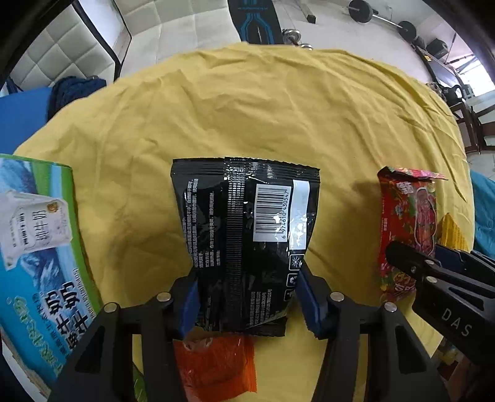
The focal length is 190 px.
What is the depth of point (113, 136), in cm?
12.3
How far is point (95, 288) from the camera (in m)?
0.13
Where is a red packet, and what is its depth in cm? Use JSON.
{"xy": [402, 207], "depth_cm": 10.2}
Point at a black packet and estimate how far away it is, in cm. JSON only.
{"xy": [248, 214], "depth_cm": 9.0}
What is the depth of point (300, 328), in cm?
13.7
